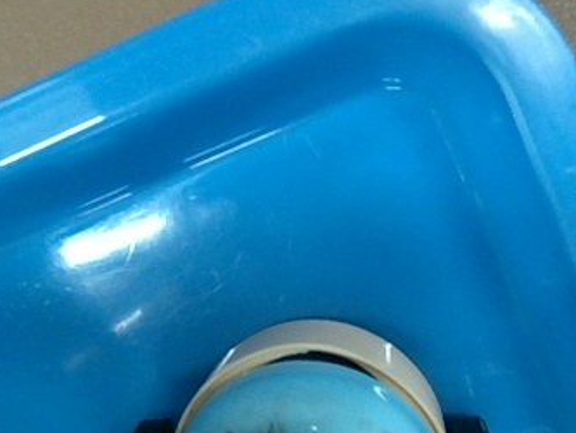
[INFO] lens-to-surface at (x=7, y=201) distance: 14.1 cm
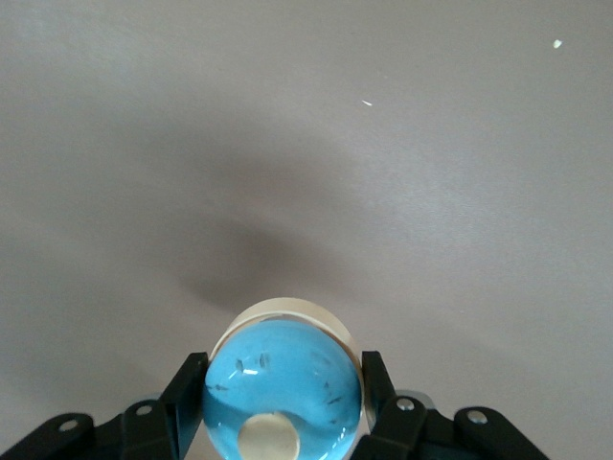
[INFO] lens-to-blue bell seen at (x=284, y=384) distance: 11.6 cm
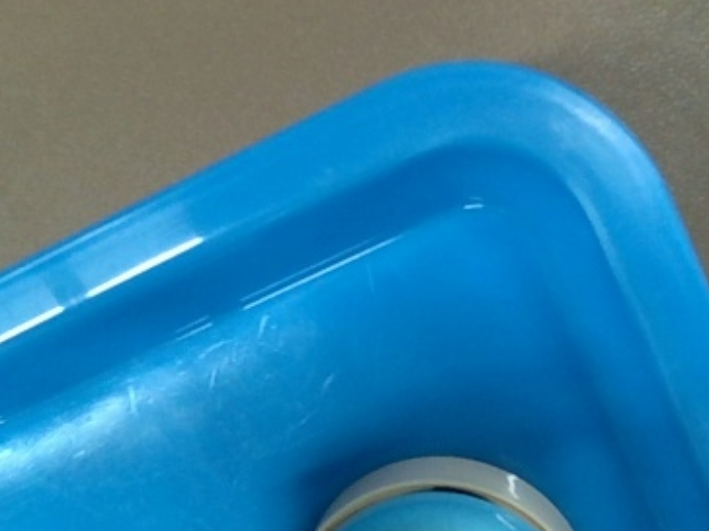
[INFO] lens-to-blue tray seen at (x=614, y=194) distance: 12.0 cm
